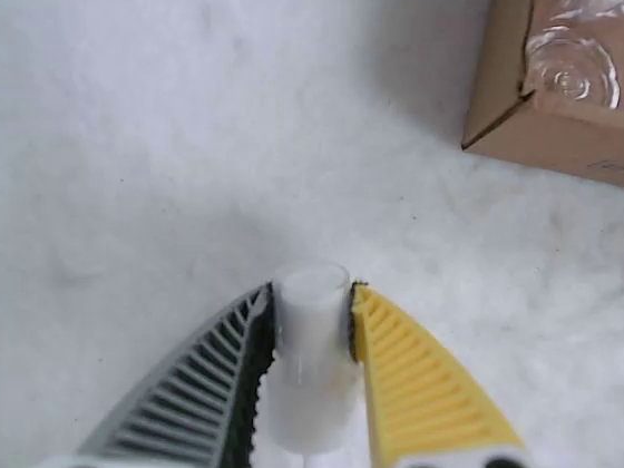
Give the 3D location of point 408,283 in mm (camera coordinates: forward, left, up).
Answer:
(161, -31, -16)

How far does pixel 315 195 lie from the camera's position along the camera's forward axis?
0.545 feet

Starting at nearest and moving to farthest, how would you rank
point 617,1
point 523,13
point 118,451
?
point 118,451 < point 523,13 < point 617,1

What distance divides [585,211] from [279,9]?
0.401 feet

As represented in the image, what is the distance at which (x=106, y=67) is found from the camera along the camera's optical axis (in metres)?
0.18

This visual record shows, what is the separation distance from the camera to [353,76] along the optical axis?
0.17m

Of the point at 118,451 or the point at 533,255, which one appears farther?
the point at 533,255

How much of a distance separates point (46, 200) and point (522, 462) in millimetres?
162

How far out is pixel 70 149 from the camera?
0.17m

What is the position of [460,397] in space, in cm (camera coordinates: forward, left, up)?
(9.1, -2.7, -3.0)

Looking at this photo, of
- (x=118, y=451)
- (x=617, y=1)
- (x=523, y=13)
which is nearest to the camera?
(x=118, y=451)

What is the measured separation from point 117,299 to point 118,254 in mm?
15

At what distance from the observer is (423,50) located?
0.549 ft

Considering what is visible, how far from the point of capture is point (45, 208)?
17.3cm

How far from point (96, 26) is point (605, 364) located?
20.2cm

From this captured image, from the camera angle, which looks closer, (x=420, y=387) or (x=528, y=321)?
(x=420, y=387)

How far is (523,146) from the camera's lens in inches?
5.34

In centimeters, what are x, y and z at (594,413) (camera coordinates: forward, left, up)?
(15.2, -8.6, -5.5)

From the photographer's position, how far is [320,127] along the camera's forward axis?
0.17 meters

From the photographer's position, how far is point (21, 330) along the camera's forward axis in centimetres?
17.0

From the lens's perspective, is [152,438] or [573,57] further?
[573,57]

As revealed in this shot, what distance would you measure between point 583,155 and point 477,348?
66mm

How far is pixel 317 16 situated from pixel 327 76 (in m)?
0.02
